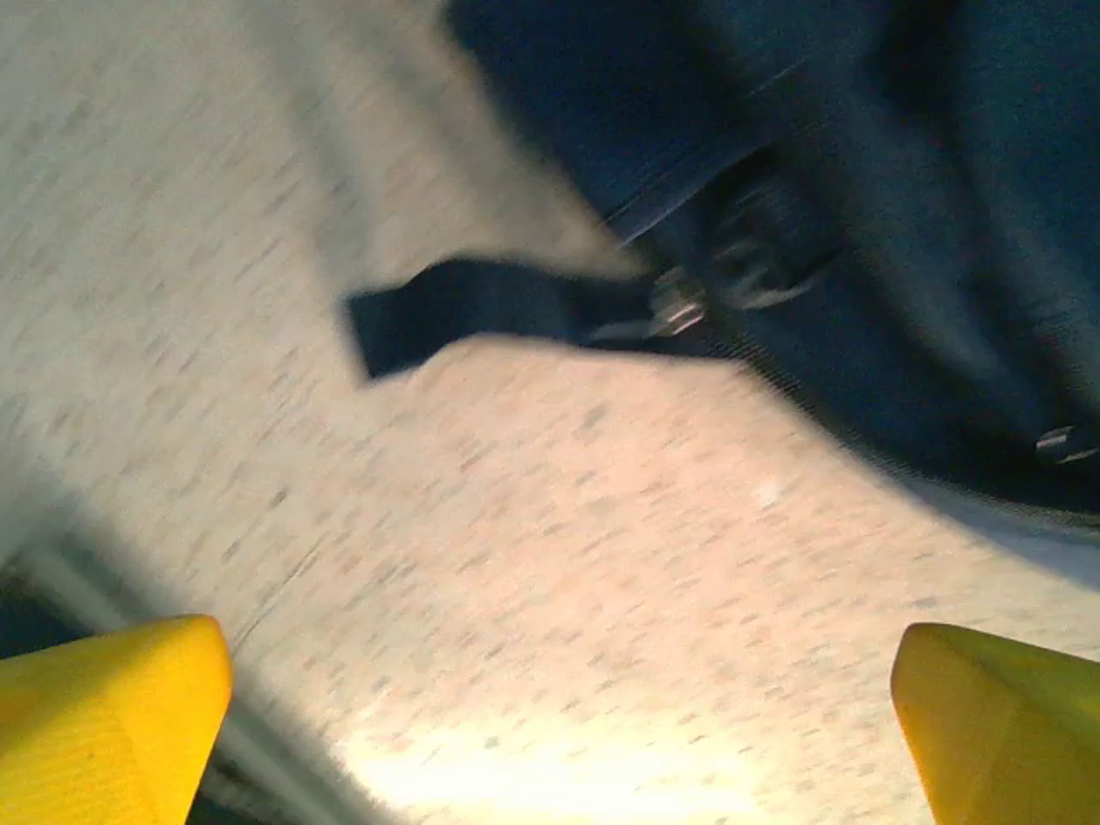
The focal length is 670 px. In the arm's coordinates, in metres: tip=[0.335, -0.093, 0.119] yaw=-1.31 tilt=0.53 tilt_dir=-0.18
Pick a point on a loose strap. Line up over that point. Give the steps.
Loose strap: pixel (464, 311)
Going straight down, the gripper lands at: (473, 528)
Gap right in the picture ≈ -0.005 m
Gap up in the picture ≈ 0.060 m
Picture right, in the arm's axes = (cos(yaw), sin(yaw)) = (cos(-1.31), sin(-1.31)) = (0.258, -0.966)
Picture up, in the arm's axes = (-sin(yaw), cos(yaw)) = (0.966, 0.258)
Move = gap right × picture right + gap up × picture up = -0.005 × (0.258, -0.966) + 0.060 × (0.966, 0.258) = (0.057, 0.020) m
Goal = tip + move = (0.335, -0.093) + (0.057, 0.020) = (0.392, -0.073) m
Distance to move = √(0.057² + 0.020²) = 0.060 m
Lined up before the move (within 0.02 m)? 0.060 ≥ 0.02, so no
